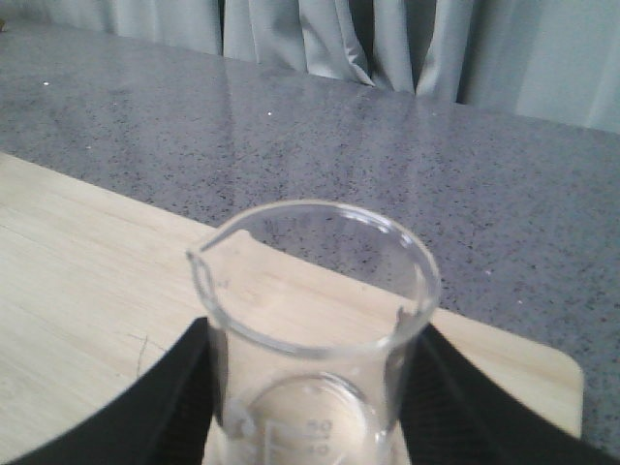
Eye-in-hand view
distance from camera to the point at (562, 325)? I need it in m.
That's 0.196m.
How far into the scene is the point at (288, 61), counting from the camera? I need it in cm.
53.2cm from the camera.
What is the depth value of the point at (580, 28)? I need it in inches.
About 15.7in from the camera.
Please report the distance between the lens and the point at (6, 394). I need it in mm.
It's about 135mm away.
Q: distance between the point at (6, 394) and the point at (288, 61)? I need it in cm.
approx 46.2cm
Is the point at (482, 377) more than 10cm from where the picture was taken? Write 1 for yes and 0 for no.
0
